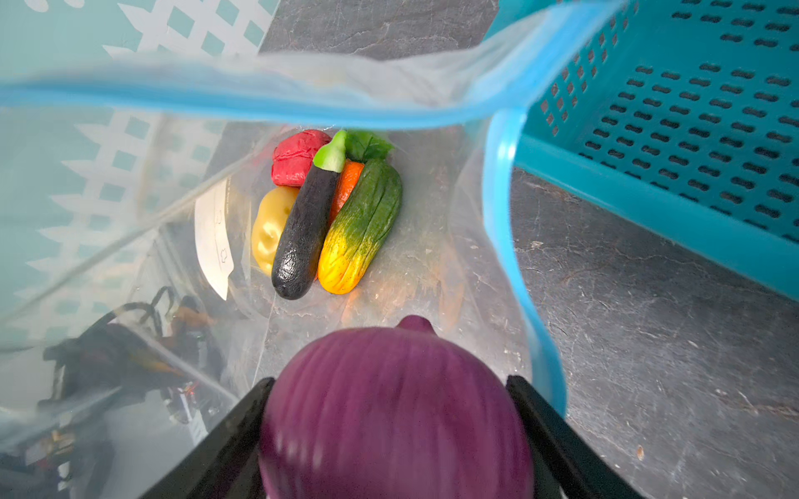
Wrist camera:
Operator: Which side of centre, right or left, is the only one the potato located at (269, 229) is present in?
Robot: Left
Operator: If a banner gradually covered the image from the top down, which of the potato located at (269, 229) or the purple onion located at (396, 414) would be hidden first?
Robot: The potato
Operator: Printed on a clear overhead transparency and flipped over, which side of the potato located at (269, 229) would the purple onion located at (396, 414) show up on, right or left?
Robot: Left
Operator: In a re-render with exponential distance fog, which would show stronger contrast, the purple onion located at (396, 414) or the potato located at (269, 229)?
Robot: The purple onion
